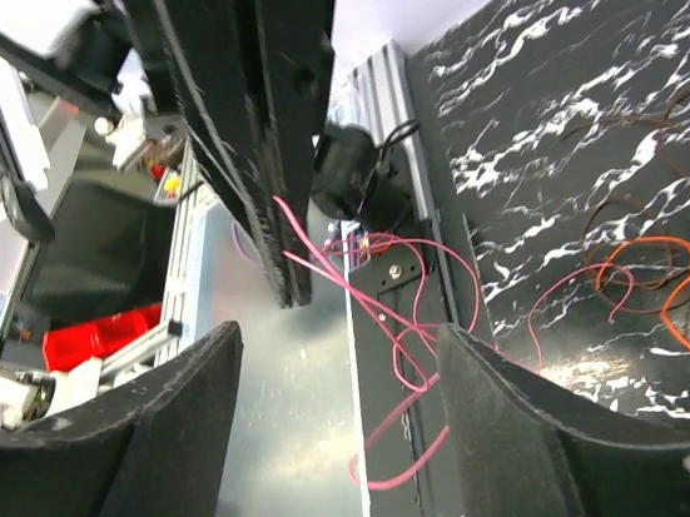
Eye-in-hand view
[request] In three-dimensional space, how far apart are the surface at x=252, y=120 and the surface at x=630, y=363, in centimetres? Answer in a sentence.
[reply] The segment joining the surface at x=252, y=120 and the surface at x=630, y=363 has a length of 34.5 cm.
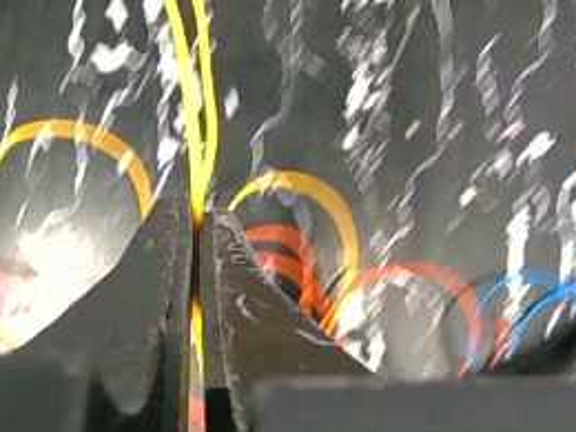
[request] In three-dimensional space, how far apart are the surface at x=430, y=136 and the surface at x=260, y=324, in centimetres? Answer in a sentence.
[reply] The segment joining the surface at x=430, y=136 and the surface at x=260, y=324 has a length of 38.4 cm.
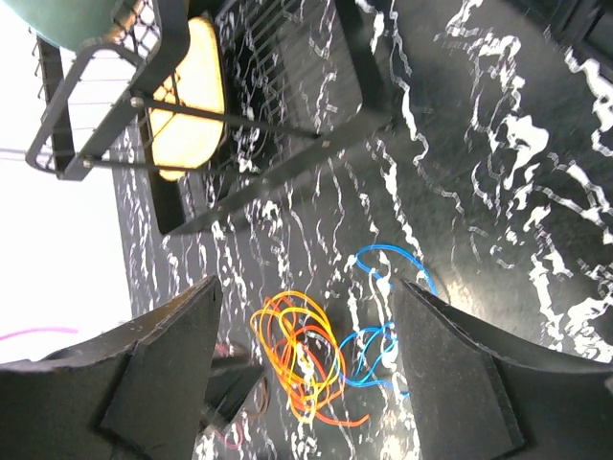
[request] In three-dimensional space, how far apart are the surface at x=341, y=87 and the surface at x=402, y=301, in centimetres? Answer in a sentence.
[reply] The segment joining the surface at x=341, y=87 and the surface at x=402, y=301 has a length of 34.6 cm.
